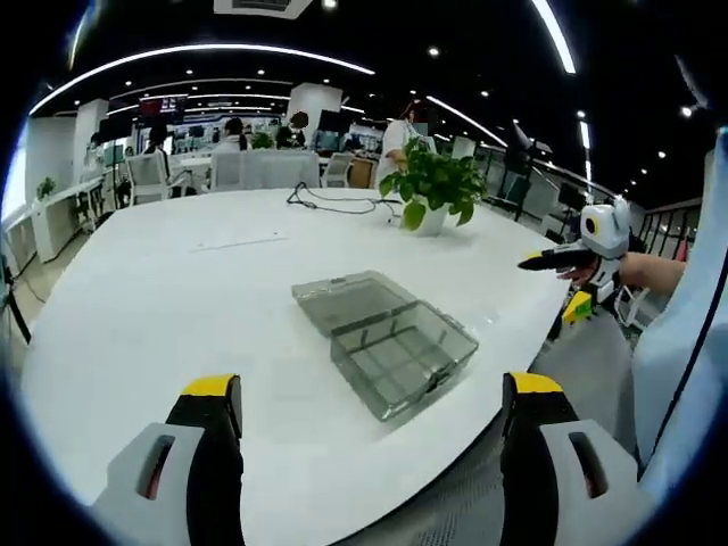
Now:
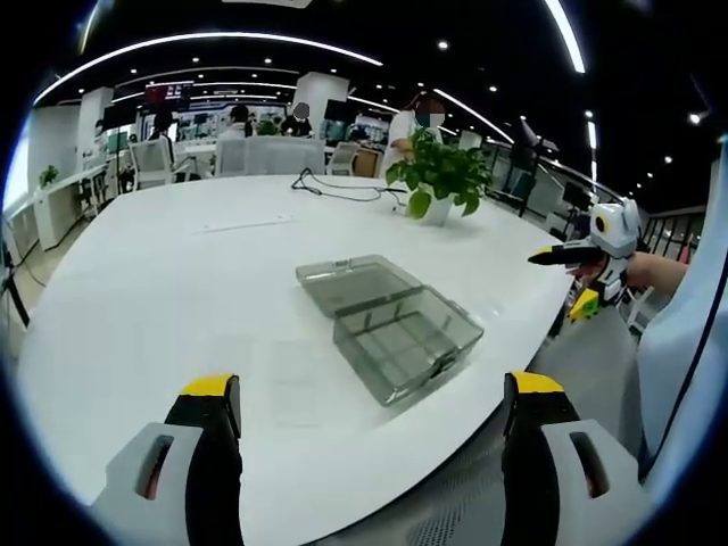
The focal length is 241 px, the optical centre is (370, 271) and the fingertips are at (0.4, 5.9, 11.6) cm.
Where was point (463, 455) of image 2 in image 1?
[460, 467]
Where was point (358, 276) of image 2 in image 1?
[354, 293]
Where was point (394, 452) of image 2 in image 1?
[391, 466]
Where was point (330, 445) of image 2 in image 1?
[328, 460]
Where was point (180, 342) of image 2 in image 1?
[178, 359]
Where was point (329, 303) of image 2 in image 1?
[325, 322]
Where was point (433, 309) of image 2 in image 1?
[429, 324]
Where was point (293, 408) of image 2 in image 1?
[292, 424]
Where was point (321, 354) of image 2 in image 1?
[318, 371]
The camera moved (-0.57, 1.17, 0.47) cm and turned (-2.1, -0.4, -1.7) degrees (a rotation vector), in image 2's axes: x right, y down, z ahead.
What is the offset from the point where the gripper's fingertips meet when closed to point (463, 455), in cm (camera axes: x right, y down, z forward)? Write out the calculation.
Same point in image 1: (460, 467)
Lens distortion: too large to triangulate
Depth by eye ≈ 18.4 cm
Right of the camera ≈ 9.9 cm
Down from the camera ≈ 19.4 cm
Offset = (right, down, depth) - fingertips = (9.9, 19.4, 18.4) - (0.4, 5.9, 11.6) = (9.5, 13.5, 6.8) cm
Between the fingers? no
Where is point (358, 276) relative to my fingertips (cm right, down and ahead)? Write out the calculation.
Same point in image 1: (354, 293)
Lens distortion: small
With the camera's turn undone = (354, 293) rotated by (2.1, 0.4, 1.7) degrees = (355, 284)
Parallax in y = 284 - 276 = 8 px, too small to triangulate
Depth by eye ≈ 37.5 cm
Right of the camera ≈ -1.7 cm
Down from the camera ≈ 0.8 cm
Offset = (right, down, depth) - fingertips = (-1.7, 0.8, 37.5) - (0.4, 5.9, 11.6) = (-2.1, -5.1, 25.9) cm
Between the fingers? no
